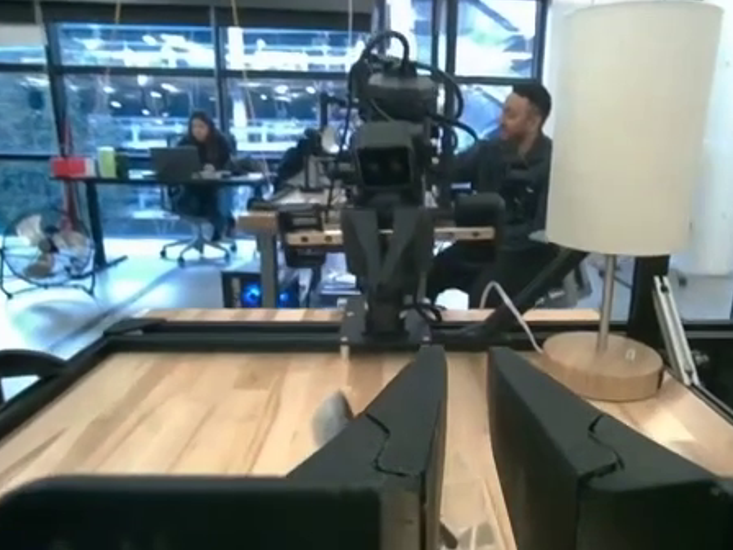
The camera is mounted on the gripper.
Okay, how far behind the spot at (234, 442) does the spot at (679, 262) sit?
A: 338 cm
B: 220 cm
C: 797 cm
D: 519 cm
A: 338 cm
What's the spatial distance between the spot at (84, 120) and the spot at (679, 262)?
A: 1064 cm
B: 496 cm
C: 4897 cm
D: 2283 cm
B: 496 cm
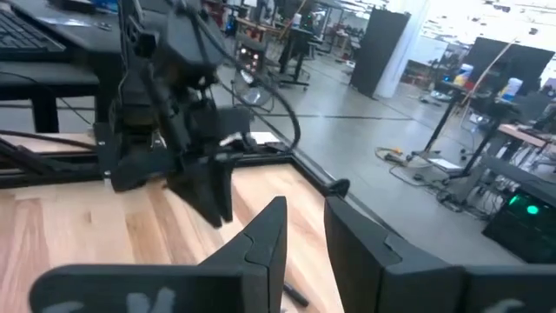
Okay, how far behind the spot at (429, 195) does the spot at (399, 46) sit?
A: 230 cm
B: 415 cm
A: 230 cm
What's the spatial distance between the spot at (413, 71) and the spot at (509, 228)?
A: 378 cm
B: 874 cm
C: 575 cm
A: 378 cm
